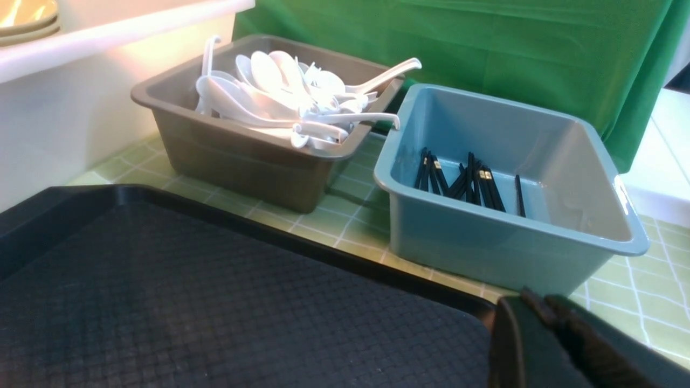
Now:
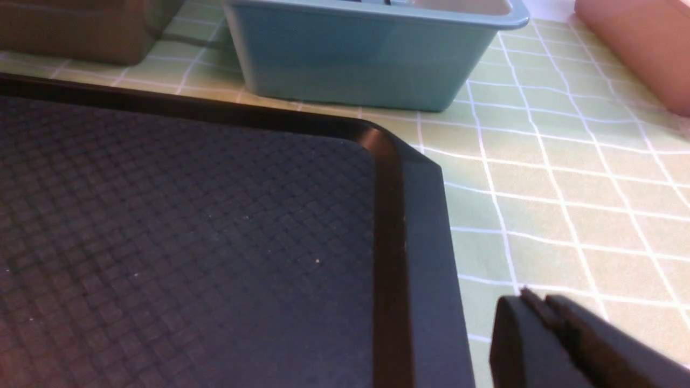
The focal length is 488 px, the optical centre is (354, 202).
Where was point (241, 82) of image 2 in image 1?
[387, 242]
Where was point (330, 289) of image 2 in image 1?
out of view
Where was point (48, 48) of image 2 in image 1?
[250, 190]
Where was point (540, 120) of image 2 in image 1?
[652, 330]
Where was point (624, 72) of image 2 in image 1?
out of view
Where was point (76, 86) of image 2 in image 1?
[267, 228]
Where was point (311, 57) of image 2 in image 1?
[450, 239]
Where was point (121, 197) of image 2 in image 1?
[288, 329]
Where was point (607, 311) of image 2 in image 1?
out of view
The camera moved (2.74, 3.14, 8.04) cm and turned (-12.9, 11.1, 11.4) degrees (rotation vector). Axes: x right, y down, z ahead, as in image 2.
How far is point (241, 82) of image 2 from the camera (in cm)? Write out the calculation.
Match in image 1: (387, 242)
Lens distortion: small
Without the rotation = (387, 242) rotated by (12.9, -11.1, -11.4) degrees = (288, 134)
Disparity in y = 134 - 82 = 52 px
Pixels from centre = 134 - 202 = -68 px
Depth = (focal length · move down - pixels from centre · move ahead) / disparity = (488 · 3.14 - (-68) · 8.04) / 52 = (1532.32 - (-546.72)) / 52 = 2079.04 / 52 = 40.0 cm
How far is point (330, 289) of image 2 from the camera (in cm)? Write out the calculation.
Match in image 1: out of view, so can't triangulate
Depth ≈ 26.0 cm
